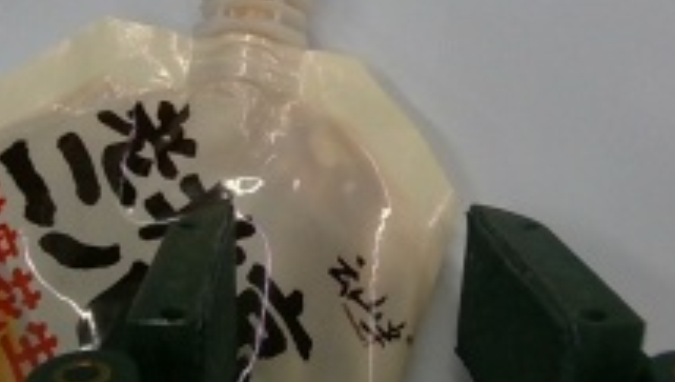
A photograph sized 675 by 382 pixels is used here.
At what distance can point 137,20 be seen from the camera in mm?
144

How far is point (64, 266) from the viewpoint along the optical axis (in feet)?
0.355

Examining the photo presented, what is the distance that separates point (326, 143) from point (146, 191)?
3.2 cm

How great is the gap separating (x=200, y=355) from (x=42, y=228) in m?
0.056

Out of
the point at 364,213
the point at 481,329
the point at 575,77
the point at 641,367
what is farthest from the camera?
the point at 575,77

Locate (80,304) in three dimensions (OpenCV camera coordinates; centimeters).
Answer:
(-4.1, 1.8, 10.5)

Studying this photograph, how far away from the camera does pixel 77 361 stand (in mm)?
66

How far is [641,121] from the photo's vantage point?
13.0 centimetres

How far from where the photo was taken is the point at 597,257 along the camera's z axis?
119mm

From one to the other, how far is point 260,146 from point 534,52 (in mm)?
57

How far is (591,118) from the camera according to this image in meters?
0.130

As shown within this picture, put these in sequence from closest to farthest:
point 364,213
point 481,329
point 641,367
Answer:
point 641,367 → point 481,329 → point 364,213

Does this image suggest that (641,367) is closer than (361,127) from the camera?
Yes

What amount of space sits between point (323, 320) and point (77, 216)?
1.78 inches

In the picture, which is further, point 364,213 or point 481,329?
point 364,213

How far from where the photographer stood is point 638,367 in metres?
0.070

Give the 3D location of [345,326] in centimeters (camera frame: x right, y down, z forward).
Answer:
(0.1, 2.1, 10.7)

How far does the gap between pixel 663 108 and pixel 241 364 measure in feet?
0.294

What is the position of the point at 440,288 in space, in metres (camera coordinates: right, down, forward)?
(0.017, 0.017, 0.117)

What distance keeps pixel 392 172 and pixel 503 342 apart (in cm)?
4.1

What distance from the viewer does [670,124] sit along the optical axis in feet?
0.423

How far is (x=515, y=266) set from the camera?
0.080 metres

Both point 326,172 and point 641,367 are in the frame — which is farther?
point 326,172
